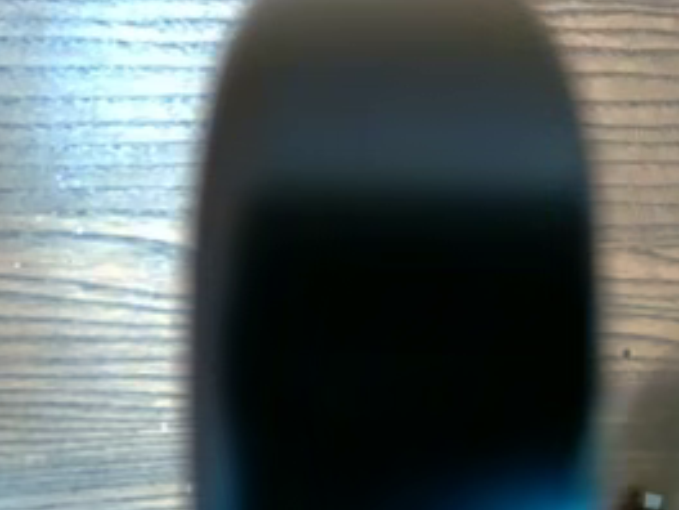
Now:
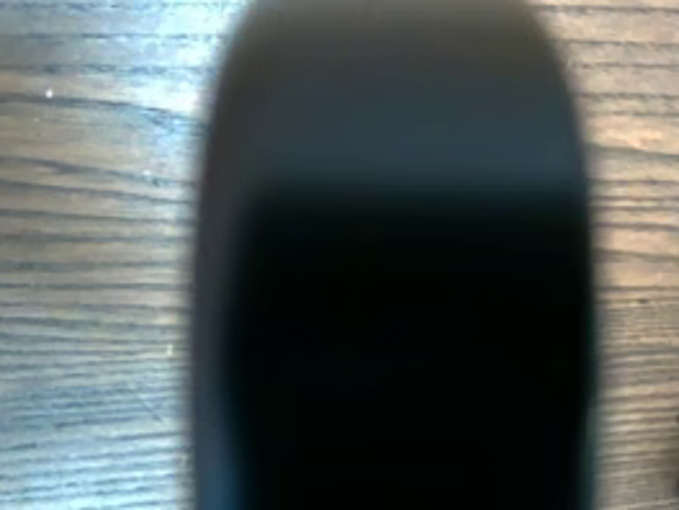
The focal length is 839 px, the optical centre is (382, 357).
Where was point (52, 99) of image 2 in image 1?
[81, 234]
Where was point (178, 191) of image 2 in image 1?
[174, 303]
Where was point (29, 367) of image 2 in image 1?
[53, 441]
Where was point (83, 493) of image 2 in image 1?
out of view
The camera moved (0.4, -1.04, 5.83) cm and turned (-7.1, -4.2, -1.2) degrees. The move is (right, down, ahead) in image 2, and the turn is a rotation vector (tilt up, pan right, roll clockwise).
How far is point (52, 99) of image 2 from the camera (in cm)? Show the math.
Same point in image 1: (81, 234)
Lens distortion: small
Without the rotation = (81, 234) rotated by (7.1, 4.2, 1.2) degrees = (146, 124)
Shift in x = 146 - 52 = 94 px
Pixels from centre = 146 - 382 = -236 px
Depth = (focal length · move right - pixels from centre · move ahead) / shift = (839 · 0.4 - (-236) · 5.83) / 94 = (335.6 - (-1375.88)) / 94 = 1711.48 / 94 = 18.2 cm
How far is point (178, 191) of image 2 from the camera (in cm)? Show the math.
Same point in image 1: (174, 303)
Lens distortion: small
Without the rotation = (174, 303) rotated by (7.1, 4.2, 1.2) degrees = (238, 195)
Shift in x = 238 - 178 = 60 px
Pixels from centre = 238 - 382 = -144 px
Depth = (focal length · move right - pixels from centre · move ahead) / shift = (839 · 0.4 - (-144) · 5.83) / 60 = (335.6 - (-839.52)) / 60 = 1175.12 / 60 = 19.6 cm
